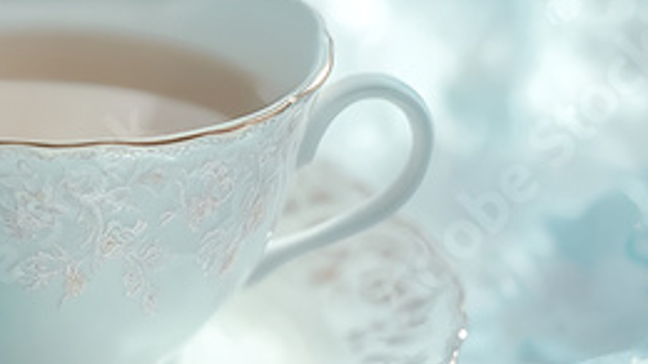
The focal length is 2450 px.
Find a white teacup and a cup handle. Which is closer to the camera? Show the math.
White teacup: at (68, 210), depth: about 41.2 cm
Cup handle: at (380, 200), depth: about 46.0 cm
Depths: 41.2 < 46.0
Answer: white teacup
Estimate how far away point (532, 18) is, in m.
0.561
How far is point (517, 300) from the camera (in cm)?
48.3
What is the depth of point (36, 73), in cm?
48.3
